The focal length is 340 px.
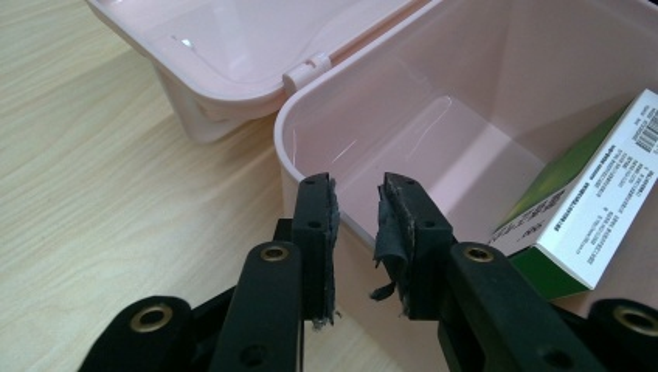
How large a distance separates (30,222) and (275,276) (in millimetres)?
241

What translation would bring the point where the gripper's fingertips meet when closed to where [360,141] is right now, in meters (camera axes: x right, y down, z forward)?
(0.012, -0.038, 0.118)

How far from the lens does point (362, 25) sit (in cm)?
17.6

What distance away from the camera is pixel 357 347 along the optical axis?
0.207 meters

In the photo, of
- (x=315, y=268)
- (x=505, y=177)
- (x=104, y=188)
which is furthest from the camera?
(x=505, y=177)

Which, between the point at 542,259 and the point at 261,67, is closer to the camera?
the point at 542,259

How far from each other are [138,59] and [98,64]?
0.032m

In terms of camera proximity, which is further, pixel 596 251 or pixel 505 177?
pixel 505 177

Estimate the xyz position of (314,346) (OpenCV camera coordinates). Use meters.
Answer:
(-0.009, 0.098, 0.204)

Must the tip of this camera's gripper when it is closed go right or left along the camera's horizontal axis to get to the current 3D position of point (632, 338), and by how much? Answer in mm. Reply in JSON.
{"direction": "right", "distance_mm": 40}

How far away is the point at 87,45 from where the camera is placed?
29.1cm

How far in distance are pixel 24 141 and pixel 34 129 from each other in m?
0.012

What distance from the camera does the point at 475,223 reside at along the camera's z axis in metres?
0.252

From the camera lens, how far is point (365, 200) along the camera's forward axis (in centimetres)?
25.0

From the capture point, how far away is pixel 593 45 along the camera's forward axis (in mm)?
210

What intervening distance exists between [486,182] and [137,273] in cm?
26.1

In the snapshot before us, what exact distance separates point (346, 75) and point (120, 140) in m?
0.198

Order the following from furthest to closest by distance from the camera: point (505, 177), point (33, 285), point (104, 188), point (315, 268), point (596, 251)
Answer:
1. point (505, 177)
2. point (104, 188)
3. point (33, 285)
4. point (596, 251)
5. point (315, 268)

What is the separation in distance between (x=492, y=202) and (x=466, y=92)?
0.100 meters

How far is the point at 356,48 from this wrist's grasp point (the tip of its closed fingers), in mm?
86

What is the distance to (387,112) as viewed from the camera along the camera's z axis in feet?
0.760

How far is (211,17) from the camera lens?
0.621 feet

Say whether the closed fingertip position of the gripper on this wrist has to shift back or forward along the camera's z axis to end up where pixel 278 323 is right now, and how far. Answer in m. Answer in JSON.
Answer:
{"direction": "back", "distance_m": 0.059}

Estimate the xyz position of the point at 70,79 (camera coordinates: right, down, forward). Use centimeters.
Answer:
(-21.1, -8.7, 27.3)

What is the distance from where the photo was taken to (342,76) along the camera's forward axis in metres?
0.142

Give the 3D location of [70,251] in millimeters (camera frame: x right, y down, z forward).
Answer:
(-165, 42, 213)

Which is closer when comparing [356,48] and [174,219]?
[356,48]
